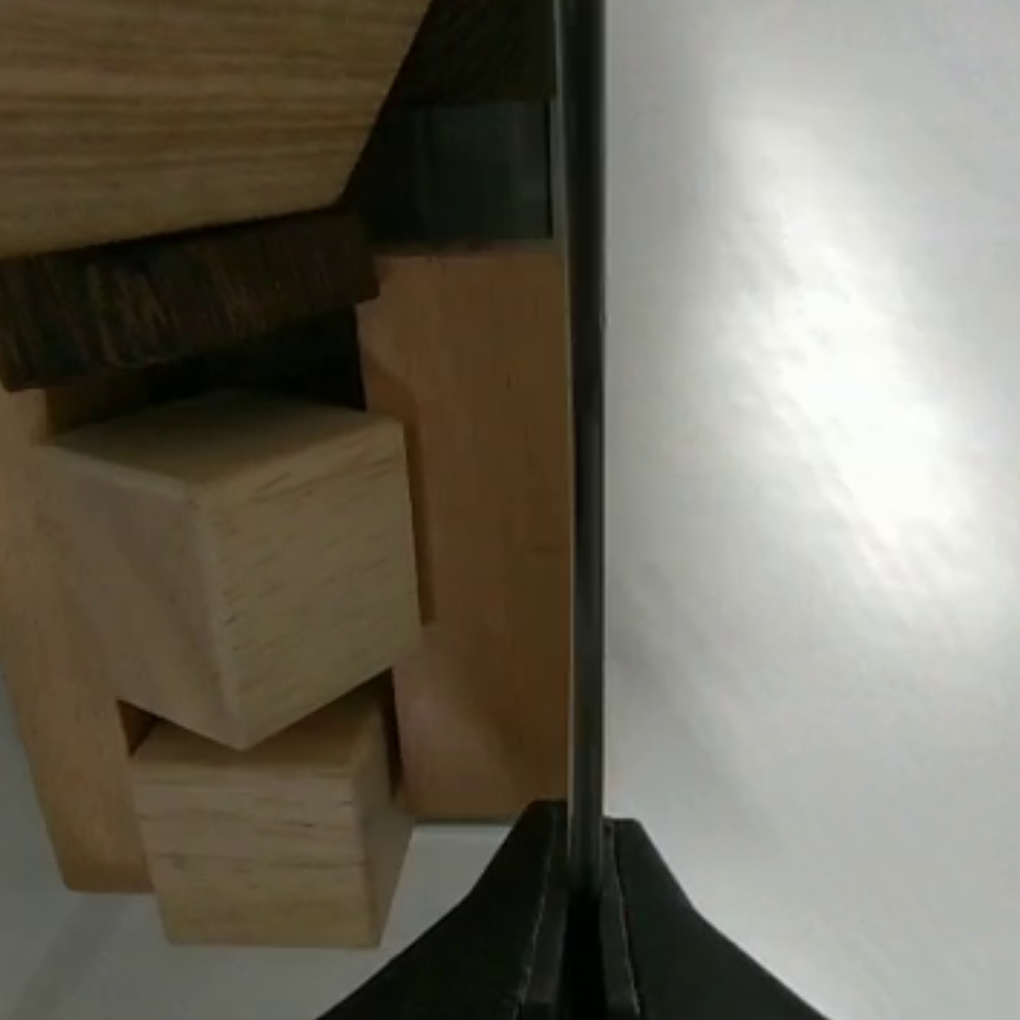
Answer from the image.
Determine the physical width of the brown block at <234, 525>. ~3.6 centimetres.
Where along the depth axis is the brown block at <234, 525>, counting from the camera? ~10.9 centimetres.
